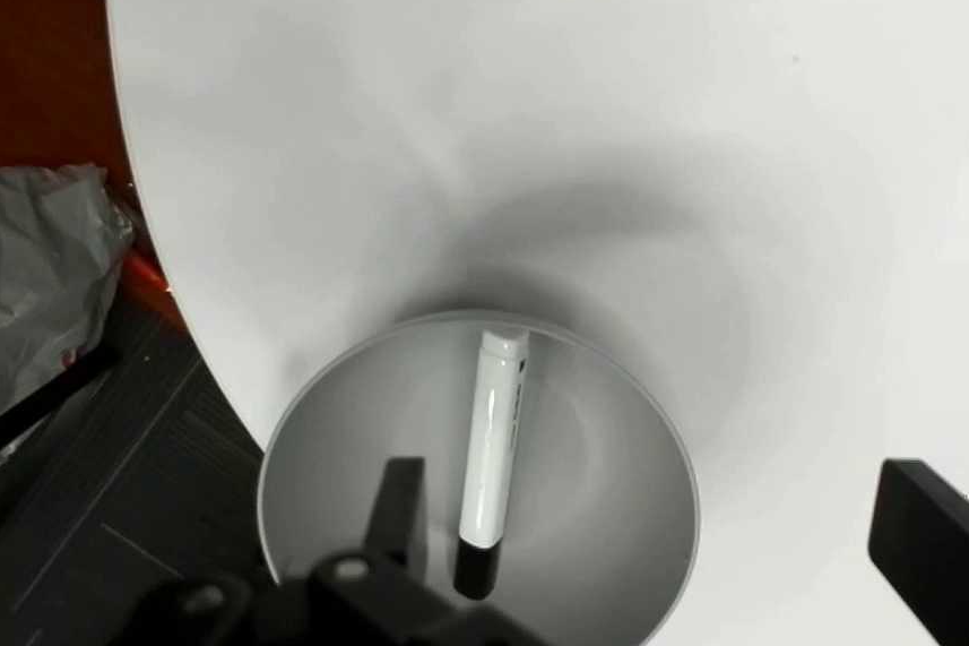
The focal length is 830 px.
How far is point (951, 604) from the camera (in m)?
0.135
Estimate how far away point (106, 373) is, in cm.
122.3
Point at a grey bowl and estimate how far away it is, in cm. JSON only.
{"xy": [598, 549], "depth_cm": 37.2}
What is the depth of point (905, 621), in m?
0.412
